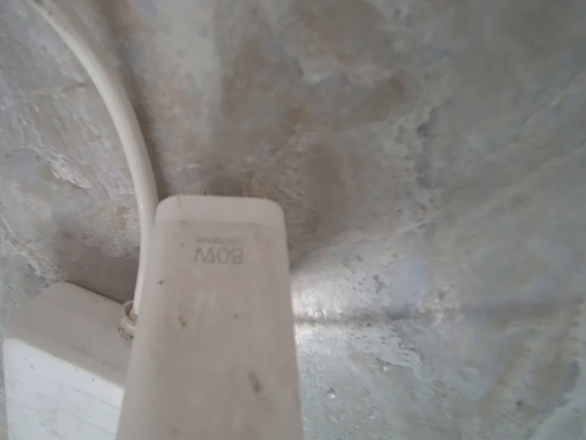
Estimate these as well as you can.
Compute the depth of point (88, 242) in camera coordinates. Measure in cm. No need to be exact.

12 centimeters

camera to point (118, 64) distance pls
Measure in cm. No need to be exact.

10 centimeters

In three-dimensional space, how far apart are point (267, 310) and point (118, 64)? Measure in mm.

76 millimeters

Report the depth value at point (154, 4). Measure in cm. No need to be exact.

9 centimeters

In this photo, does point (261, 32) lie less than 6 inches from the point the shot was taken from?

yes

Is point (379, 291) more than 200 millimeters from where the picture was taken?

no

